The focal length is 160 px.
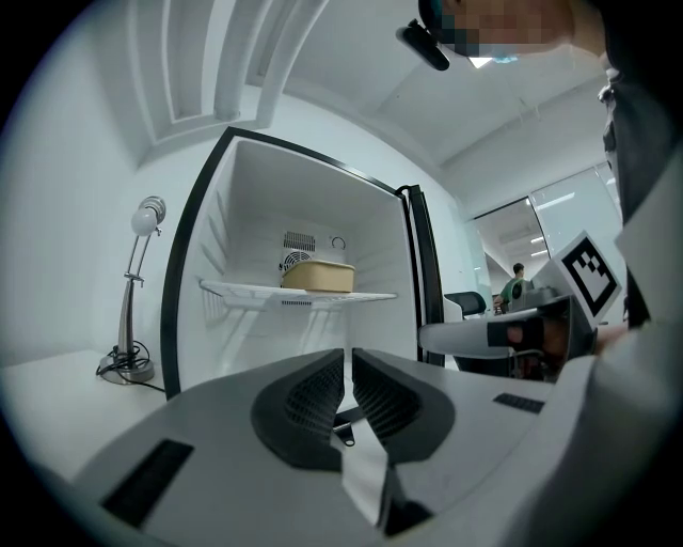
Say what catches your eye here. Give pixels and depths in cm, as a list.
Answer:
- container [317, 277]: 24.8 cm

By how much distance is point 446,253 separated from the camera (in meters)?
1.298

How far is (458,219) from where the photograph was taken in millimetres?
1771

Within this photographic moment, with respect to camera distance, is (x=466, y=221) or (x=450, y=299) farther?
(x=466, y=221)

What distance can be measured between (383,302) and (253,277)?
0.319 metres

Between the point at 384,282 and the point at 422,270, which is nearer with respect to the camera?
the point at 422,270

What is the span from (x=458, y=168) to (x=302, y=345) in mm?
3215

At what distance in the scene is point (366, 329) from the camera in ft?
1.361

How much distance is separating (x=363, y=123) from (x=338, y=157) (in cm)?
86.8

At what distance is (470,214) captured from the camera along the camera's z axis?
198.2 centimetres

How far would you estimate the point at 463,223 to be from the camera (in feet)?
6.024

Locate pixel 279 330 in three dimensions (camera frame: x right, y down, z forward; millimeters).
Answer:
(-158, 140, 360)

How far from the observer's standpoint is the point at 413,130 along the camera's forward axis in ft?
5.677

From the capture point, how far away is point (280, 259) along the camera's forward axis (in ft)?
1.300

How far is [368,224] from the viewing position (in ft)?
1.492

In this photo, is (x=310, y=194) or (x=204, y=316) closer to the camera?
(x=204, y=316)

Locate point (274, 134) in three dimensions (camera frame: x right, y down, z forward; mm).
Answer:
(-370, -733, 654)

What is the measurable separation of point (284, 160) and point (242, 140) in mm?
81
